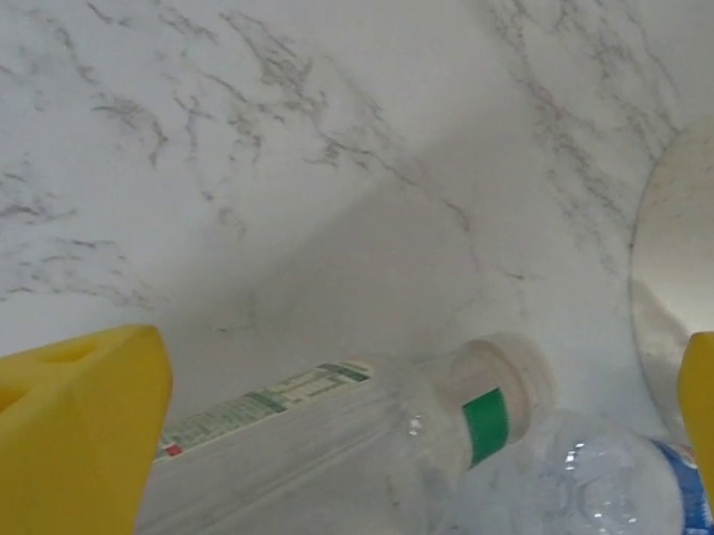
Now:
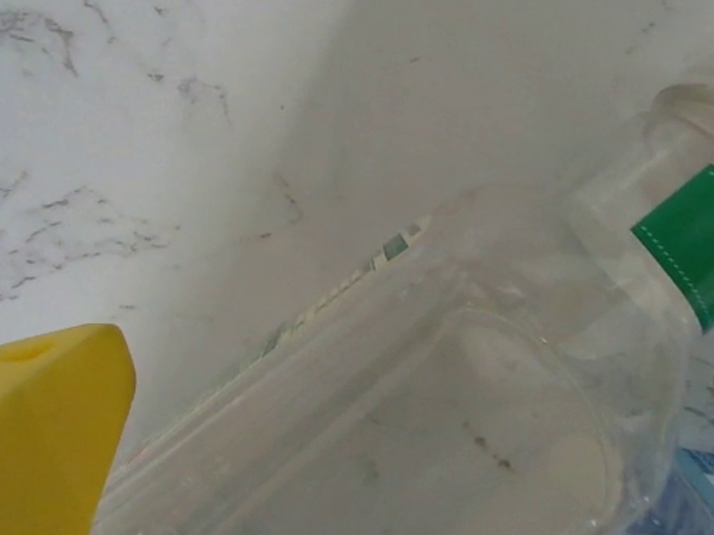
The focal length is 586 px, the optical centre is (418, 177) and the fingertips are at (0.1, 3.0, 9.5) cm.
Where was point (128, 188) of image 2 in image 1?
[147, 257]
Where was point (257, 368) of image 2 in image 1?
[274, 420]
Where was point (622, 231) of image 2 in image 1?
[458, 406]
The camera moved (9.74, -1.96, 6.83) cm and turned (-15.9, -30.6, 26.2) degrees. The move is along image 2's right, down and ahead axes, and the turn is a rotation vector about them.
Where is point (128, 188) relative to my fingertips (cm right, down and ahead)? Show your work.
Same point in image 1: (147, 257)
Lens distortion: small
Corrected for the turn = (147, 257) rotated by (15.9, 30.6, -26.2) degrees = (491, 128)
Parallax in x = 491 − 128 = 363 px
Pixels from centre = 491 − 418 = 73 px
Depth = (focal length × move right − pixels from centre × move ahead) ÷ parallax = (586 × 9.74 − 73 × 6.83) ÷ 363 = (5707.64 − 498.59) ÷ 363 = 5209.05 ÷ 363 = 14.3 cm
Right of the camera = (x − centre x) × depth ÷ focal length = (128 − 418) × 14.3 ÷ 586 = -7.1 cm
Down from the camera = (y − centre y) × depth ÷ focal length = (188 − 177) × 14.3 ÷ 586 = 0.3 cm
From the fingertips = (right, down, depth) − fingertips = (-7.1, 0.3, 14.3) − (0.1, 3.0, 9.5) = (-7.2, -2.7, 4.8) cm
Would closing now pinch that exact spot? no
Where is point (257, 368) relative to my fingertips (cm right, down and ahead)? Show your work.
Same point in image 1: (274, 420)
Lens distortion: small
Corrected for the turn = (274, 420) rotated by (15.9, 30.6, -26.2) degrees = (670, 220)
Parallax in x = 670 − 257 = 413 px
Pixels from centre = 670 − 418 = 252 px
Depth = (focal length × move right − pixels from centre × move ahead) ÷ parallax = (586 × 9.74 − 252 × 6.83) ÷ 413 = (5707.64 − 1721.16) ÷ 413 = 3986.48 ÷ 413 = 9.7 cm
Right of the camera = (x − centre x) × depth ÷ focal length = (257 − 418) × 9.7 ÷ 586 = -2.7 cm
Down from the camera = (y − centre y) × depth ÷ focal length = (368 − 177) × 9.7 ÷ 586 = 3.2 cm
From the fingertips = (right, down, depth) − fingertips = (-2.7, 3.2, 9.7) − (0.1, 3.0, 9.5) = (-2.8, 0.2, 0.2) cm
Would closing now pinch that exact spot? maybe
